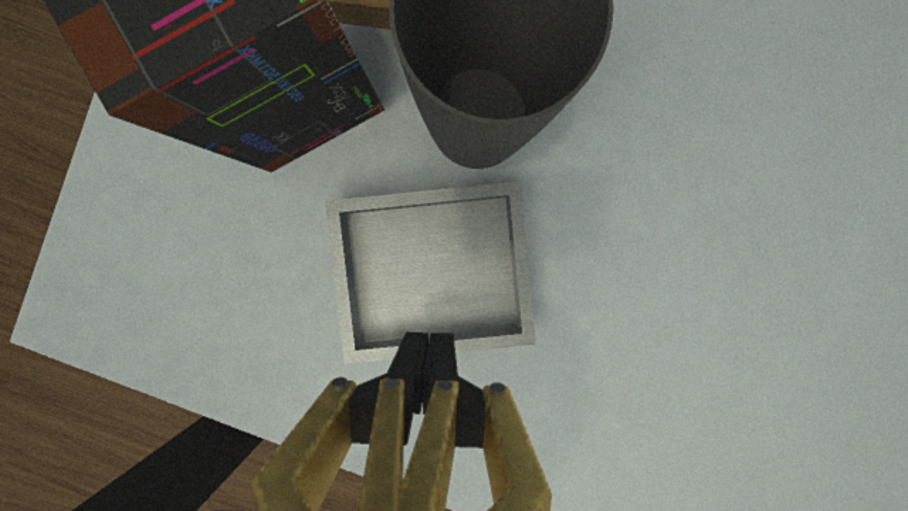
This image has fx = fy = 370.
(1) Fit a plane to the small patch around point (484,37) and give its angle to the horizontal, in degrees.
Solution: 86
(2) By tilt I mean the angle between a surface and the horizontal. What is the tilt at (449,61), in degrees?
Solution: 85
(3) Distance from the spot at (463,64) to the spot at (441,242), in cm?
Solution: 10.5
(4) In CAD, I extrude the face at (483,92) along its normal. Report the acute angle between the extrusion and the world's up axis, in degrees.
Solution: 0
